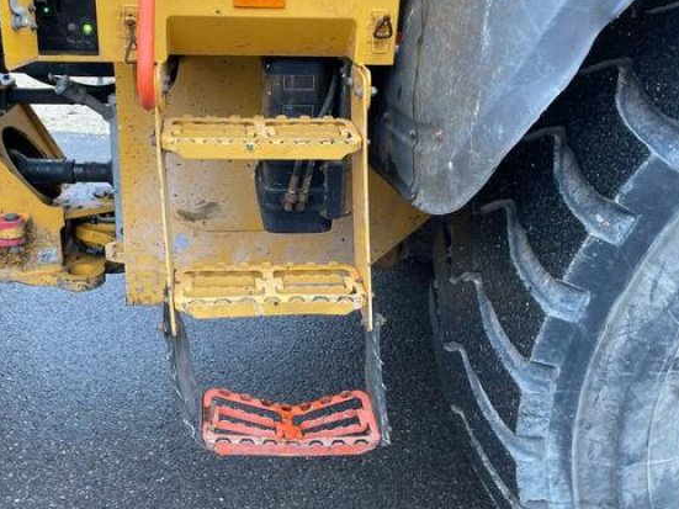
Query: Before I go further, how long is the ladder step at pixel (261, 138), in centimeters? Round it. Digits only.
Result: 38
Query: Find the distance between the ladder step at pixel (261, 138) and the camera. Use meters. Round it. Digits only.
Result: 2.14
